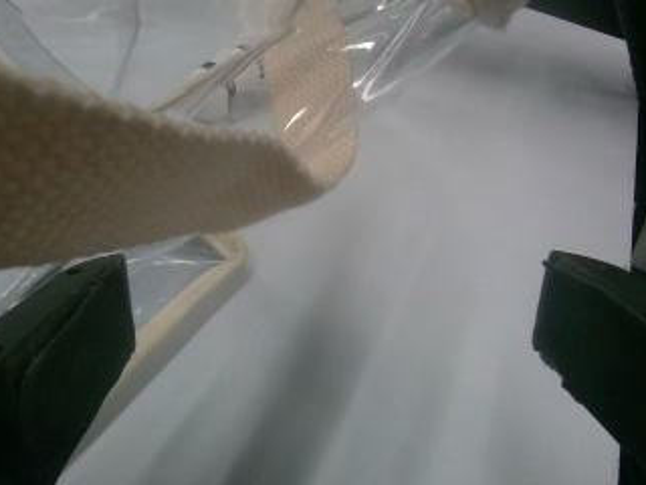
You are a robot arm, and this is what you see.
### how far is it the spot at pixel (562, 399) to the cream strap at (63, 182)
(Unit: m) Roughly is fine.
0.18

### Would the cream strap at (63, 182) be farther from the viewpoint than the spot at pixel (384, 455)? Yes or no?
no

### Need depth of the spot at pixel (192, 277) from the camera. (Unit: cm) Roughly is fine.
16

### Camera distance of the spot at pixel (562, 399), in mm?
170

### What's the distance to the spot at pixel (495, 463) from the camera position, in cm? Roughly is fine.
15

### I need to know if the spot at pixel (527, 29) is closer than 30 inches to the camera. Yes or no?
yes

